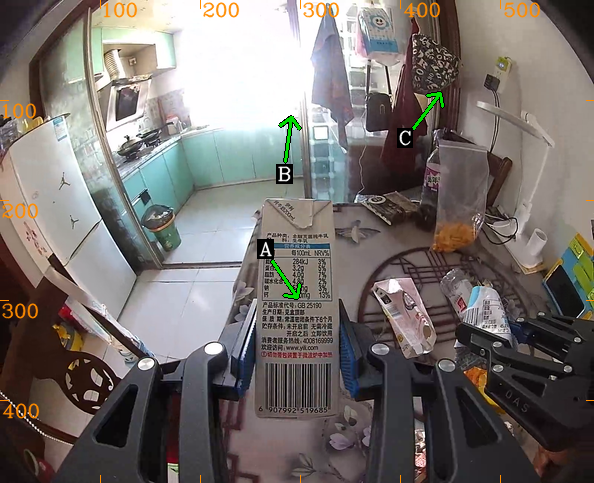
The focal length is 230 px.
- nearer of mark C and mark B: mark C
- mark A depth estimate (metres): 0.10
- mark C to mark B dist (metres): 1.64
